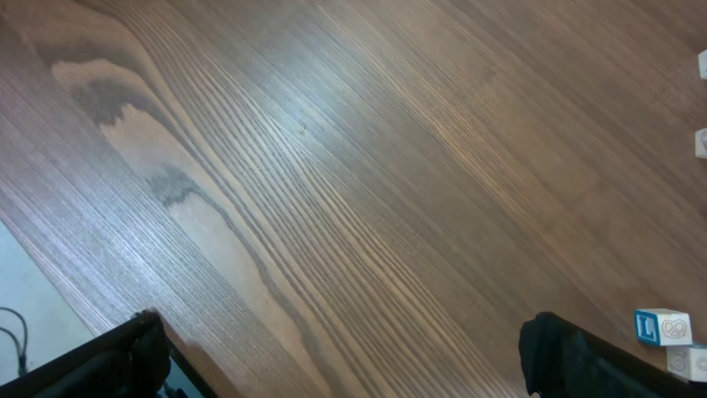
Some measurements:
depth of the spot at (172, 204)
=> 41.0 centimetres
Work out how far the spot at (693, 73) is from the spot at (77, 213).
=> 70.7 centimetres
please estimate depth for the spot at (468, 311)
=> 39.4 centimetres
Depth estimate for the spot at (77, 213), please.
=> 40.9 centimetres
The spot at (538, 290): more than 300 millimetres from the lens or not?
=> yes
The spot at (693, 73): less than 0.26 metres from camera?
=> no
